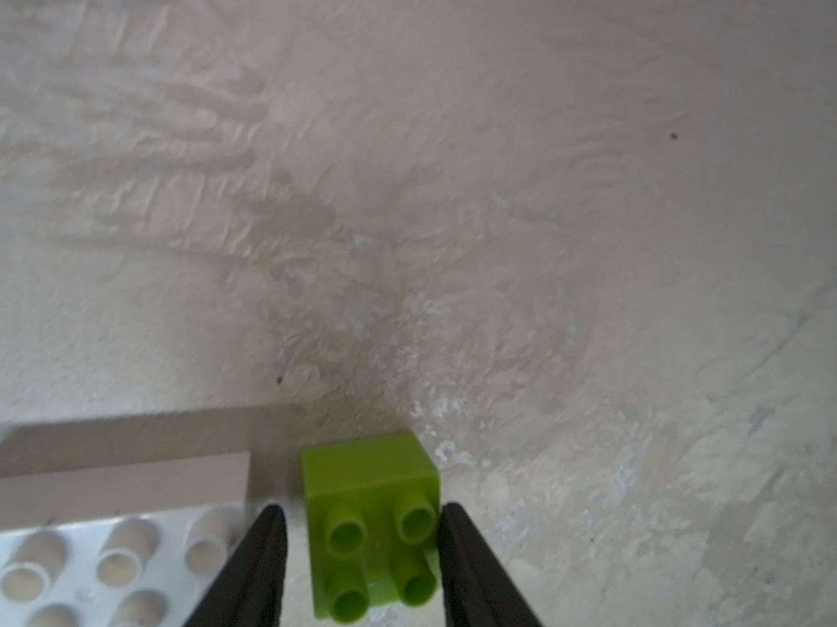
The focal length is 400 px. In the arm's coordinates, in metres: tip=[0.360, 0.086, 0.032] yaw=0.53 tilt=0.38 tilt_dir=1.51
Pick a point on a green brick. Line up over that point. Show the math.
Green brick: at (370, 480)
Going straight down, the gripper lands at: (365, 533)
Error right in the image ≈ 0.001 m
Error up in the image ≈ 0.015 m
Image right, in the arm's axes = (cos(yaw), sin(yaw)) = (cos(0.53), sin(0.53)) = (0.863, 0.506)
Image up, in the arm's axes = (-sin(yaw), cos(yaw)) = (-0.506, 0.863)
Move = error right × image right + error up × image up = 0.001 × (0.863, 0.506) + 0.015 × (-0.506, 0.863) = (-0.007, 0.013) m
New position = tip + move = (0.360, 0.086) + (-0.007, 0.013) = (0.353, 0.099) m
Length of the move = √((-0.007)² + 0.013²) = 0.015 m
Lined up before the move (within 0.02 m)? 0.015 < 0.02, so yes
